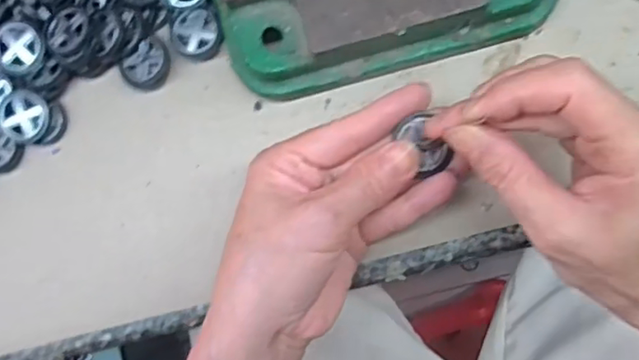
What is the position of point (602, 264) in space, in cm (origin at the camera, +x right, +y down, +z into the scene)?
(10.5, 3.1, 22.3)

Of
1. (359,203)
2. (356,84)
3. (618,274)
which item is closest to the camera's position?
(618,274)

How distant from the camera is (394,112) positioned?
266 millimetres

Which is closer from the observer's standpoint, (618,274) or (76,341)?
(618,274)

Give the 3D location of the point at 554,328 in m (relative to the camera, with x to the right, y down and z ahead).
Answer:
(0.197, 0.124, 0.501)

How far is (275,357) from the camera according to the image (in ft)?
0.863

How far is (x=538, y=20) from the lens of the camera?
29.5 centimetres

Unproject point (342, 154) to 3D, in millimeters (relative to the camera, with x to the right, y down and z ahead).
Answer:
(11, -11, 269)

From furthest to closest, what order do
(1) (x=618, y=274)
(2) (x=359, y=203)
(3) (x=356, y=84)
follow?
(3) (x=356, y=84)
(2) (x=359, y=203)
(1) (x=618, y=274)

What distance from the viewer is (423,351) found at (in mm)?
518

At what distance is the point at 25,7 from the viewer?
1.043ft

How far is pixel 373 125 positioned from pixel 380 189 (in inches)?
1.13

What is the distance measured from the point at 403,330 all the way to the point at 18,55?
360mm

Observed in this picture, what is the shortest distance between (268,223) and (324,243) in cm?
2.5

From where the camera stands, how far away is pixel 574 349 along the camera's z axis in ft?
1.540

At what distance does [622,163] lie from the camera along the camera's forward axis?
206 millimetres

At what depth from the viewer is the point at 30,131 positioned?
1.074 ft

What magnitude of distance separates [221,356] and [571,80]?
17.3cm

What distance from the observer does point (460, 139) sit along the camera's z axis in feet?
0.772

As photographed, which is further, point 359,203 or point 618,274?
point 359,203

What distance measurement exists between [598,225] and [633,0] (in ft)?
0.477

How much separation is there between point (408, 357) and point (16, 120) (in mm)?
344
